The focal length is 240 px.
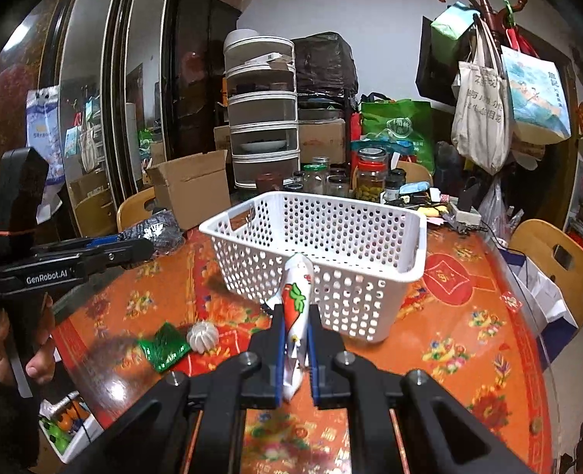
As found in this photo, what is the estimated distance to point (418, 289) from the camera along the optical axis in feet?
1.186

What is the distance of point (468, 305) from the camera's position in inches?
12.00

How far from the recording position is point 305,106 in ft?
3.291

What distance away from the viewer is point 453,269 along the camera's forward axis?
39.8 cm

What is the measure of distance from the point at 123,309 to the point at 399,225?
1.695 feet

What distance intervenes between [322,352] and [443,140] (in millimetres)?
1318

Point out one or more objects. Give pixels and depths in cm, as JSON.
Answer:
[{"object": "flat white printed pouch", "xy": [295, 316], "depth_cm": 10.5}]

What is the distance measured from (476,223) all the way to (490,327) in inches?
17.94

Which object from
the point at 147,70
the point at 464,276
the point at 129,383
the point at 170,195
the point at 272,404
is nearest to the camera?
the point at 272,404

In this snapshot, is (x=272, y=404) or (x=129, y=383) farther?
(x=129, y=383)

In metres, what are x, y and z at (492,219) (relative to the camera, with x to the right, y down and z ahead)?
(0.734, -0.076, 0.633)

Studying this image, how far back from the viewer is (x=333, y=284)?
24.2cm

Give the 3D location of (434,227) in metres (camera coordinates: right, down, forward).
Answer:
(0.402, -0.032, 0.578)

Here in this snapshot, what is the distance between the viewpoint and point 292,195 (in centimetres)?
46.1

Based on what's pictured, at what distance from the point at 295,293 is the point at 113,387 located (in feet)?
1.021

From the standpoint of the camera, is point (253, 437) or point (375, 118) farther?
point (375, 118)

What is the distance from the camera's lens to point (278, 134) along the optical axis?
2.343 feet

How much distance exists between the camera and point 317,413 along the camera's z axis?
19.7cm
